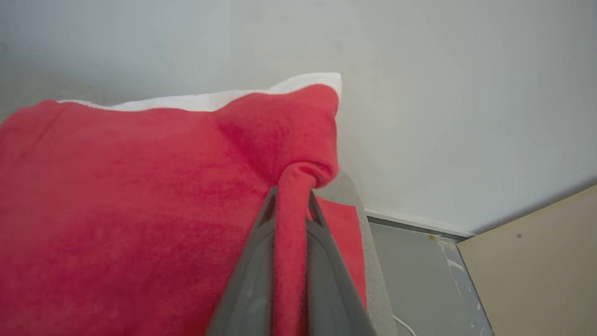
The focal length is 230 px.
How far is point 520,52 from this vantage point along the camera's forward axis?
316 millimetres

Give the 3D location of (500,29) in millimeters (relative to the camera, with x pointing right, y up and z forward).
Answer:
(268, 208, 292)

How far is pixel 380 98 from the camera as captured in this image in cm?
37.5

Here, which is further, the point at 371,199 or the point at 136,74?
the point at 371,199

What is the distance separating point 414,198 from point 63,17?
2.364 ft

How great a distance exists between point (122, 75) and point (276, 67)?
23.4 cm

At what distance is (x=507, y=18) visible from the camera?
0.933ft

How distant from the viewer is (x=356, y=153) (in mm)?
465

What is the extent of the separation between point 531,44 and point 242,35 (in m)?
0.41

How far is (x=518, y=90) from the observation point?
14.30 inches

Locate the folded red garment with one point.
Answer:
(139,210)

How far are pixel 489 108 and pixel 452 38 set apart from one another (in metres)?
0.16

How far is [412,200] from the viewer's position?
58.6cm

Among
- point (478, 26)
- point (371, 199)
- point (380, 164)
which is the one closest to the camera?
point (478, 26)

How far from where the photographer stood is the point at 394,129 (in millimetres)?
421

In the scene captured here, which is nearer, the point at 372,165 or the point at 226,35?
the point at 226,35

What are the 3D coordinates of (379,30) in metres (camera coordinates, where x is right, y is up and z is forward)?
(0.106, 0.205, 0.300)

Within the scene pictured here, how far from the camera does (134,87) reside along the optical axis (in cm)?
35.5
